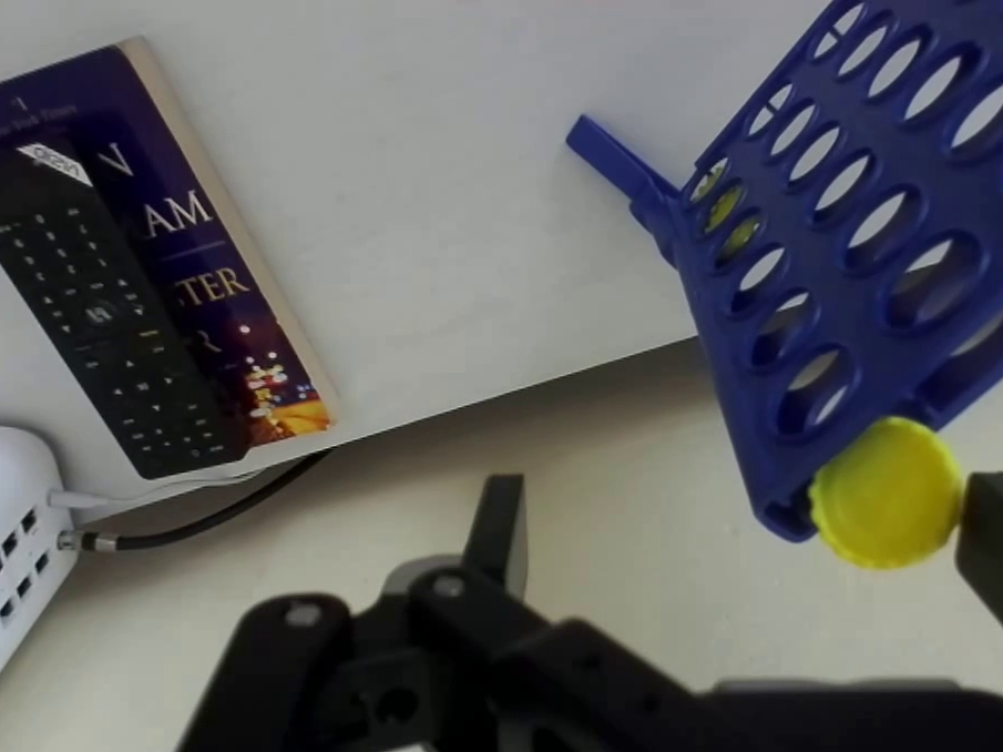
[request] If the photo is rotated 180 degrees, on which side of the black remote does the yellow disc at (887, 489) appear, left or right?
[reply] left
[request] If I want to set a napkin beside the book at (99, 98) on the side away from the yellow disc, which side of the book is that in the image, right or left?
[reply] left
[request] Would pulling the book to the right bring it closer to the centre of the photo?
[reply] yes
[request] If both were the same real size, which would look bigger in the photo: the yellow disc or the black remote?
[reply] the yellow disc
